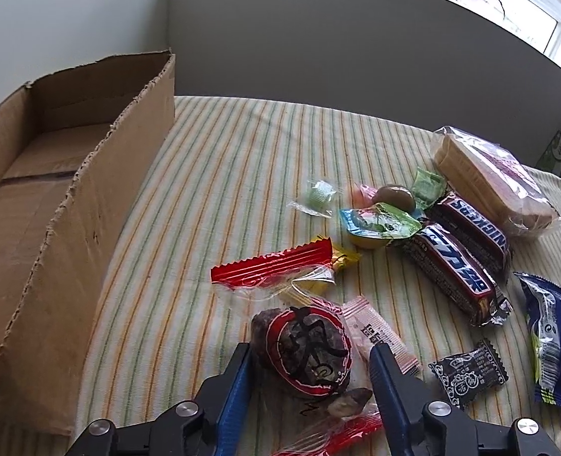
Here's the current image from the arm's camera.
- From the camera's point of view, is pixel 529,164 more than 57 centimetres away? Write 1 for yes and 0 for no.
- 1
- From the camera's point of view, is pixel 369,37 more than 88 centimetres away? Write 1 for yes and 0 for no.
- 0
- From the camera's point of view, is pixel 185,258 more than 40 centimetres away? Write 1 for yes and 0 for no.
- 0
